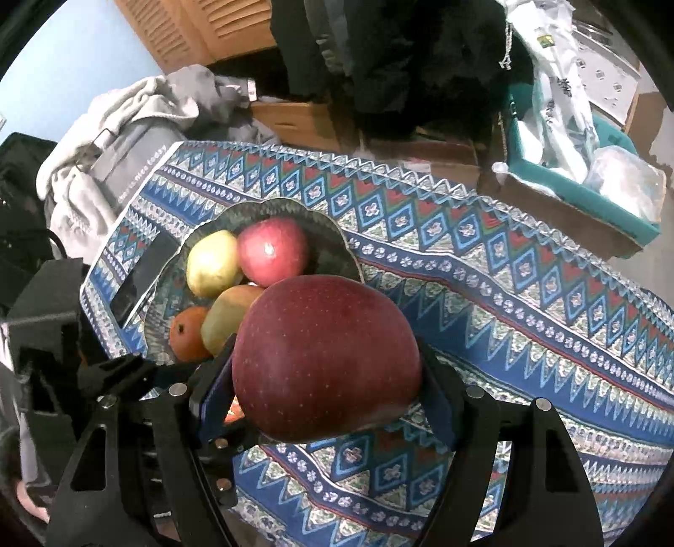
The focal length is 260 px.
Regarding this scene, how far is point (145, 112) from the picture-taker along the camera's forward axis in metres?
0.356

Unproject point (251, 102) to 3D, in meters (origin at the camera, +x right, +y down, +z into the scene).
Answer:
(-0.260, -0.588, 0.736)

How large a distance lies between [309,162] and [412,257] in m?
0.175

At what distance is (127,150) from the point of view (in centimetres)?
37.5

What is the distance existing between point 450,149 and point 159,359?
2.346 feet

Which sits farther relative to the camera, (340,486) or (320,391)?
(340,486)

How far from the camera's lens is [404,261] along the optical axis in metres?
0.231

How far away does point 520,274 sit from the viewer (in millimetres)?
187

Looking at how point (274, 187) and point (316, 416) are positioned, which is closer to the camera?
point (316, 416)

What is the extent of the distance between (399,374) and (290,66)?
0.604 meters

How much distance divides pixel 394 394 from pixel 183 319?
0.214 m

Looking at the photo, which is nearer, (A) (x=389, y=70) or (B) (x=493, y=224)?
(B) (x=493, y=224)

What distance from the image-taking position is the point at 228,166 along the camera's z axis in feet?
1.151

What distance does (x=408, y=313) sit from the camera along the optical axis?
0.198 metres

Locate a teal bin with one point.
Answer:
(590, 185)

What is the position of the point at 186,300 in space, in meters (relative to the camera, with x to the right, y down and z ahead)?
(-0.177, 0.036, 0.296)

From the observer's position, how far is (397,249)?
240 millimetres

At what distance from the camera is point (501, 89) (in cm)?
29.8

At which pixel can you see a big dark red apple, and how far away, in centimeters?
(326, 366), 7.6 centimeters
